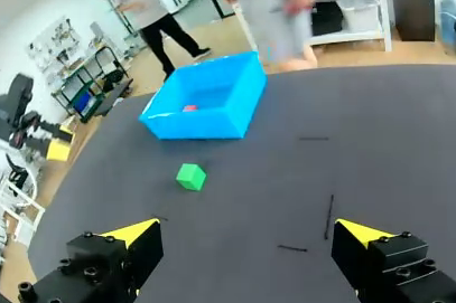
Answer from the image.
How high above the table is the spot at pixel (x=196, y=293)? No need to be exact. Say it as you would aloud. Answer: Zero millimetres
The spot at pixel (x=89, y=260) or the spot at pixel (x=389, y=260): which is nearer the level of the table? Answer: The spot at pixel (x=389, y=260)
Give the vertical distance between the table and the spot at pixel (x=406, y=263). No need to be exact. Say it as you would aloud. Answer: One hundred seventy-eight millimetres
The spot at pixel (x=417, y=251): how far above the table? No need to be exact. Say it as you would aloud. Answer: One hundred seventy-nine millimetres
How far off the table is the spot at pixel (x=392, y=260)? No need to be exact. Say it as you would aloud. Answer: One hundred eighty-three millimetres
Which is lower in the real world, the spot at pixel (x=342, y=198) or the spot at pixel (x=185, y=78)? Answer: The spot at pixel (x=342, y=198)
